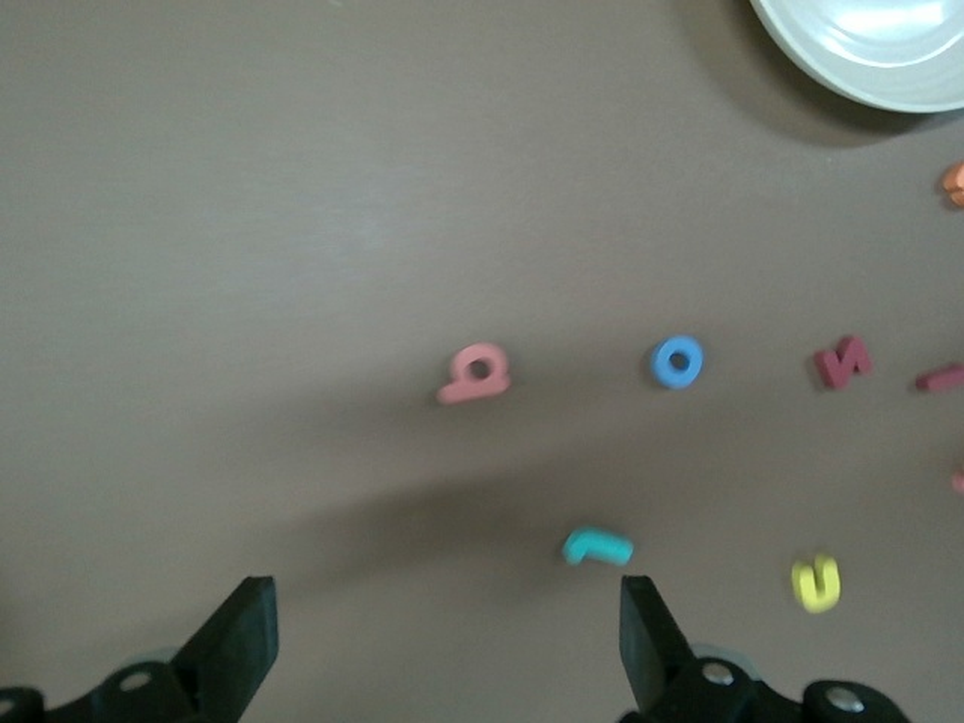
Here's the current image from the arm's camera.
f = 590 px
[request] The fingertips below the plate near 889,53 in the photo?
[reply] Yes
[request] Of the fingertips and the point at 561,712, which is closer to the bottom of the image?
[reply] The point at 561,712
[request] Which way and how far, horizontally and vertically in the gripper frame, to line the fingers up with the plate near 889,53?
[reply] Right: 20.9 centimetres, then up: 20.7 centimetres
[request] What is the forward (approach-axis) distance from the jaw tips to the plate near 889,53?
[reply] 14.2 centimetres
